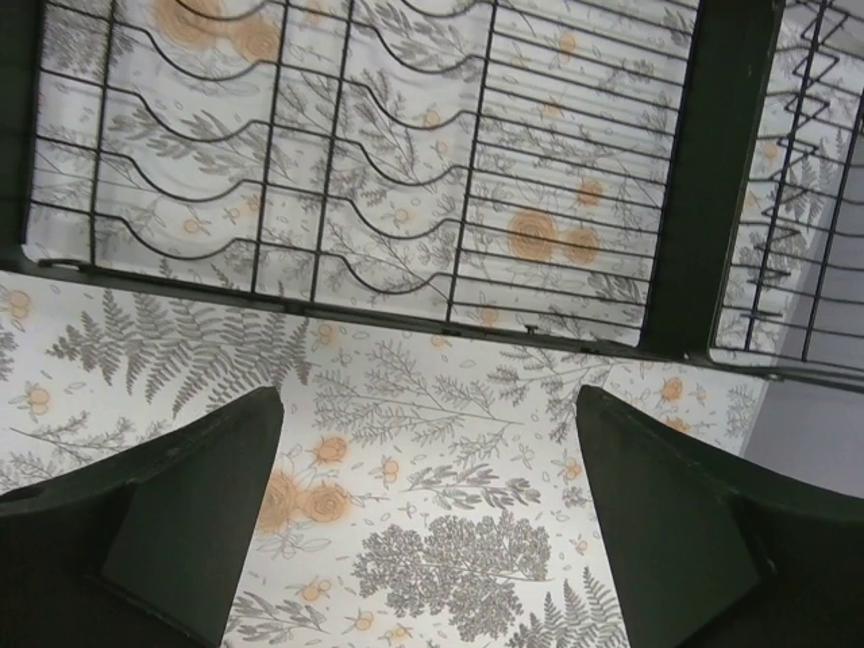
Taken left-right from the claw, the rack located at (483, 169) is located 3.6 cm to the right.
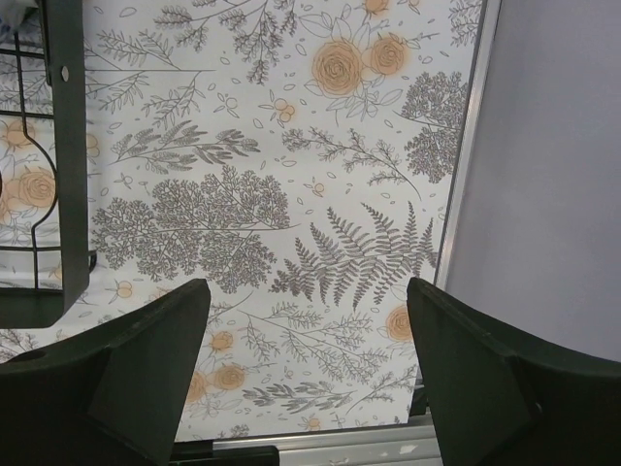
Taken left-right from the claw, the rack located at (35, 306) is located 19.0 cm to the left.
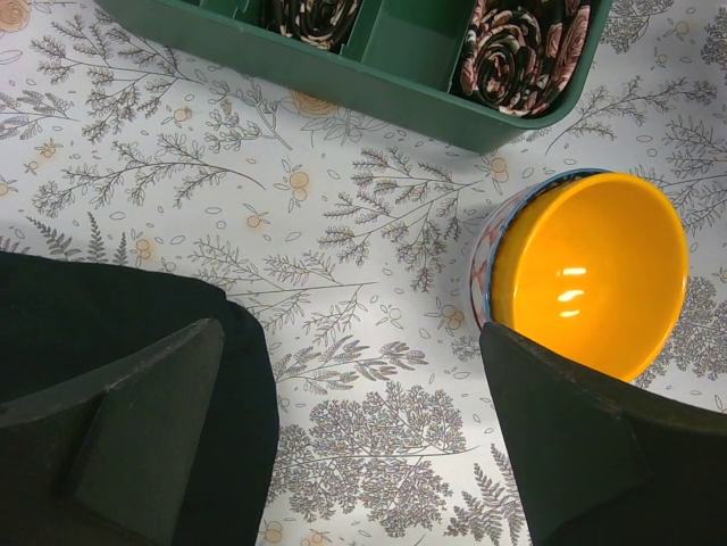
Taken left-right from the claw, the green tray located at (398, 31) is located 3.0 cm to the right.
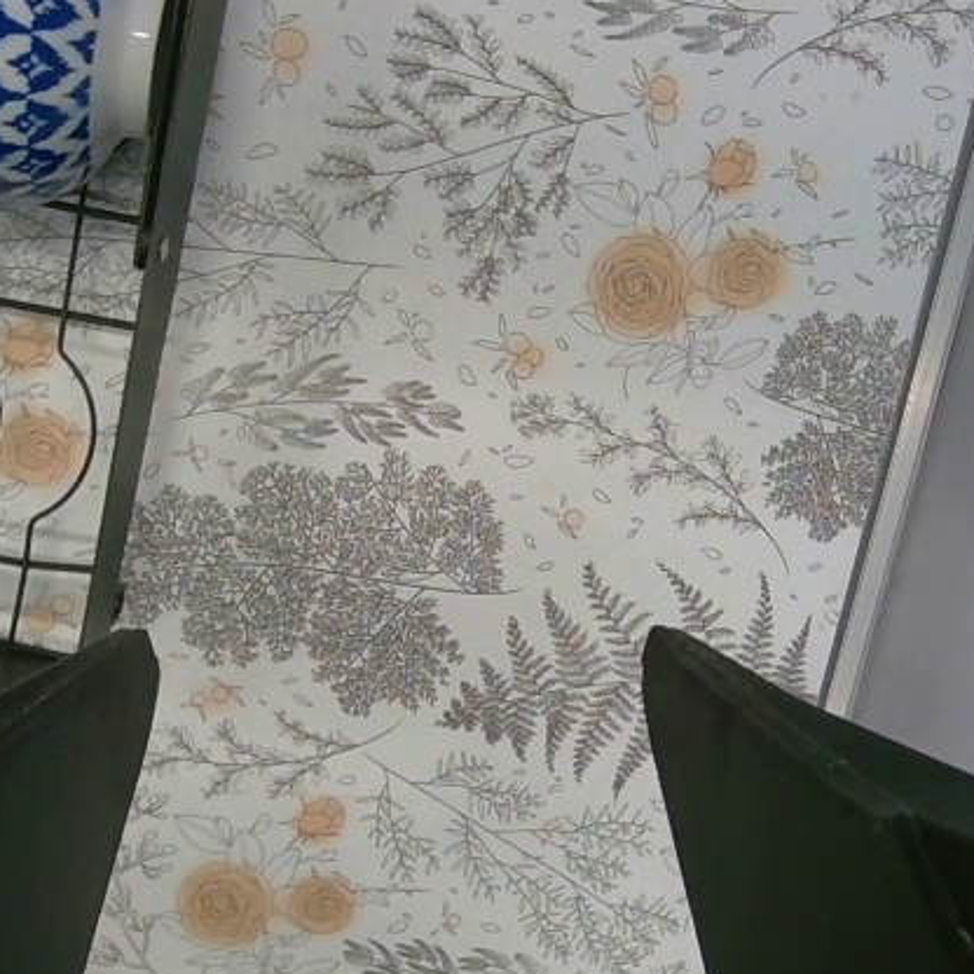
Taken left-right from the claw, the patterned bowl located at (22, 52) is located 9.7 cm to the left.
